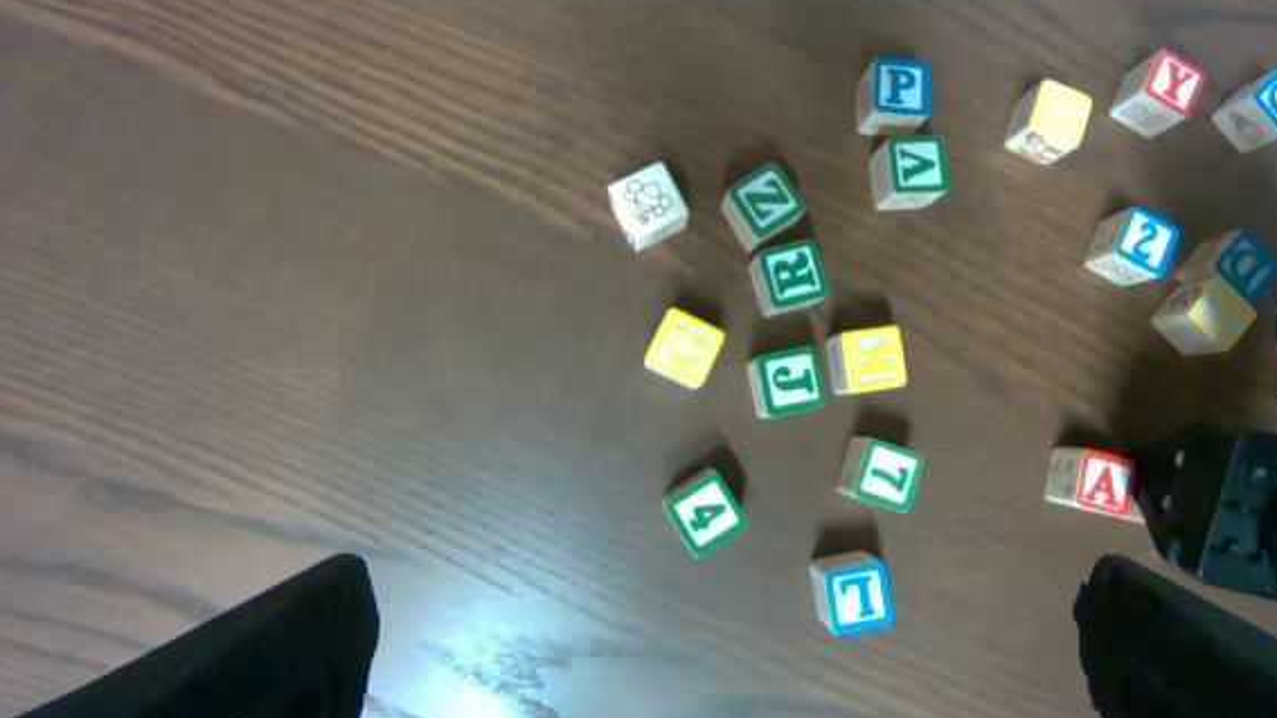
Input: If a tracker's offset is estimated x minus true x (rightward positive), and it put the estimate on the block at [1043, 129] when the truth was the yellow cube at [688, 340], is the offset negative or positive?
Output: positive
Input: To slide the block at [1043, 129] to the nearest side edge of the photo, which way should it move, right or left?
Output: right
